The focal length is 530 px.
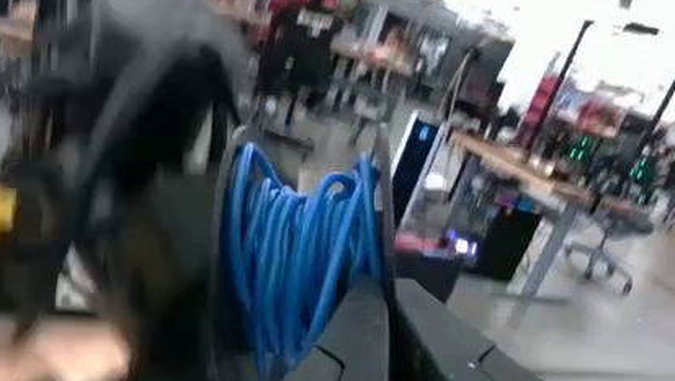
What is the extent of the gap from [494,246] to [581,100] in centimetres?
126.0

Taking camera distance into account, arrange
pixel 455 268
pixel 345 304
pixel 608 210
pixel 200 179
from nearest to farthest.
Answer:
1. pixel 345 304
2. pixel 200 179
3. pixel 455 268
4. pixel 608 210

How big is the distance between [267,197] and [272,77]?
434.0cm

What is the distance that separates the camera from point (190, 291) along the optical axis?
0.198 metres

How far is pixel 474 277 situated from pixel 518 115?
4.082 ft

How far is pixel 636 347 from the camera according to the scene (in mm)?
3121

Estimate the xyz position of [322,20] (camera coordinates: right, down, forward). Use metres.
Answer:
(-0.118, -1.367, 4.322)

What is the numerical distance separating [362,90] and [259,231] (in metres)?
4.872

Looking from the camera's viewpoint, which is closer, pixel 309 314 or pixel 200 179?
pixel 309 314

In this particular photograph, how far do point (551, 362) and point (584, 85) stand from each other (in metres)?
2.101

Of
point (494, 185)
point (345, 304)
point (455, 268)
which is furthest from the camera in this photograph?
point (494, 185)

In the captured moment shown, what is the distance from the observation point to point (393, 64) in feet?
15.737

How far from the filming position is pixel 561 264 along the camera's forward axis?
4.205 metres

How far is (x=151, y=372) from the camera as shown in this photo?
0.197 meters

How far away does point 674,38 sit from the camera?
337.7cm

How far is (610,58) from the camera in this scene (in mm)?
3652

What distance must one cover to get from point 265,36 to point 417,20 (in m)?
1.519

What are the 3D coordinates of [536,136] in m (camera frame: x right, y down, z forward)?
(1.402, -0.377, 3.730)

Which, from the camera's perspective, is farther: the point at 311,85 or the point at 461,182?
the point at 311,85

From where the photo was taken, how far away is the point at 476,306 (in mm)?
2944

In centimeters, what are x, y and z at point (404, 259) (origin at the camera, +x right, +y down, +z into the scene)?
(29.0, 29.8, 227.3)

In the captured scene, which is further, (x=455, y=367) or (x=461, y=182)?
(x=461, y=182)

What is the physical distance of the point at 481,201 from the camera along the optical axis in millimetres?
3477
